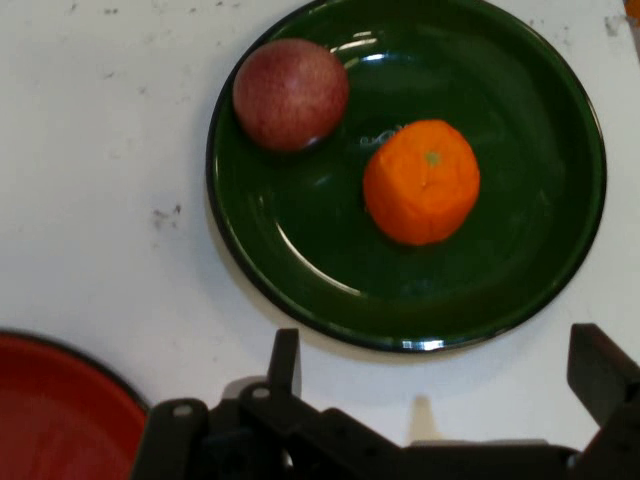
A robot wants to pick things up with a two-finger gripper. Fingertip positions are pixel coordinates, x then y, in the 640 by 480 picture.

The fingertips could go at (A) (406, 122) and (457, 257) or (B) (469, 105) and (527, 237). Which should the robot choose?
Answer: A

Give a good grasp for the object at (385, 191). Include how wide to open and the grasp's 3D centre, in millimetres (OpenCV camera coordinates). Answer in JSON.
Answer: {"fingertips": [[348, 165], [488, 215]], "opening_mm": 85, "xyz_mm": [56, -28, 349]}

